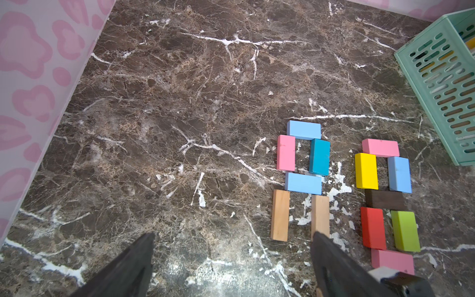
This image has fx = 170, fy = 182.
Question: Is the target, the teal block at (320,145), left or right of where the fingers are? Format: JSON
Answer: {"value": "right"}

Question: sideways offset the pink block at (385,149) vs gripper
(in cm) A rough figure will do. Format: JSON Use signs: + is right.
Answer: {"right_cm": 29}

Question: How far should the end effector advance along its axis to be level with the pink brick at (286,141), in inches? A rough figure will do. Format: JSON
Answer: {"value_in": 8}

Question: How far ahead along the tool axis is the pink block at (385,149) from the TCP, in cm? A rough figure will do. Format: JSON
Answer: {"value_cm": 22}

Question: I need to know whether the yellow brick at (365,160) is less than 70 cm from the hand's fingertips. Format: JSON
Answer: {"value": true}

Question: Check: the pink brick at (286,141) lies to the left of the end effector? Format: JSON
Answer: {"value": false}

